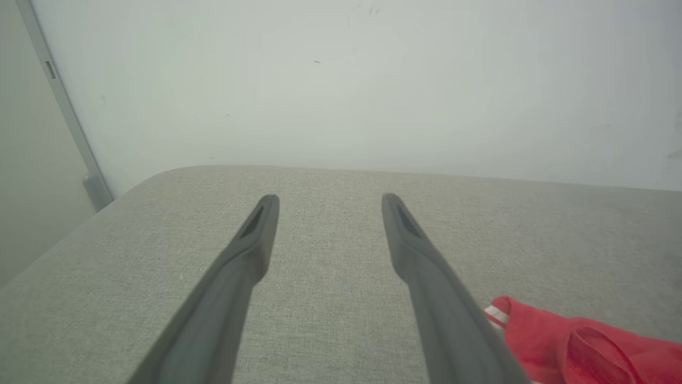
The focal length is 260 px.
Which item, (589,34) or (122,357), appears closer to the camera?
(122,357)

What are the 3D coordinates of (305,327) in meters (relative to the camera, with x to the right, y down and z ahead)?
(-0.027, 0.116, 0.206)

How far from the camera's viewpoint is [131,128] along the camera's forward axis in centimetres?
64.0

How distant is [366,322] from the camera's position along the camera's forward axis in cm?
21.0

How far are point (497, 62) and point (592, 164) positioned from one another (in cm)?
35.4

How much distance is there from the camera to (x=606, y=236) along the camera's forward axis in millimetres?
304

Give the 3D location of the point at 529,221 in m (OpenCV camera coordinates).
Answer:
(0.241, 0.052, 0.326)

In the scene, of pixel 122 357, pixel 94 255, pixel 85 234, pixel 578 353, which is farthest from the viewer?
pixel 85 234

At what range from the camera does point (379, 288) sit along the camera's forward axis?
0.780 ft

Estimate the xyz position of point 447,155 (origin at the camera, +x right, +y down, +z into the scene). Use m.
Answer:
(0.250, -0.060, 0.607)

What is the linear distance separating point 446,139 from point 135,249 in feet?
1.909

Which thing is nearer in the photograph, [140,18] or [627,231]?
[627,231]

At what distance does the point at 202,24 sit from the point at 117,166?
0.469 m

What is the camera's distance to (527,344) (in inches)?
6.66

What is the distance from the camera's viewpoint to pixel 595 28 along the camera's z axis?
0.465 meters

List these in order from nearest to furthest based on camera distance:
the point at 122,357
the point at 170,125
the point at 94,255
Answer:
the point at 122,357 → the point at 94,255 → the point at 170,125

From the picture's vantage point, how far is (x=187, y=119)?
2.025ft

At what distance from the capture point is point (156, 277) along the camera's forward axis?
24.6 cm

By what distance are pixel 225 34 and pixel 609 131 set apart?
0.847m

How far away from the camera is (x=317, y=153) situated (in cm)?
63.1

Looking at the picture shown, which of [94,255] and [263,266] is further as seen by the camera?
[94,255]

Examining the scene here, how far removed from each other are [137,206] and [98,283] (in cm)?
14.8

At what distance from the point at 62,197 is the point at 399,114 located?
0.853m
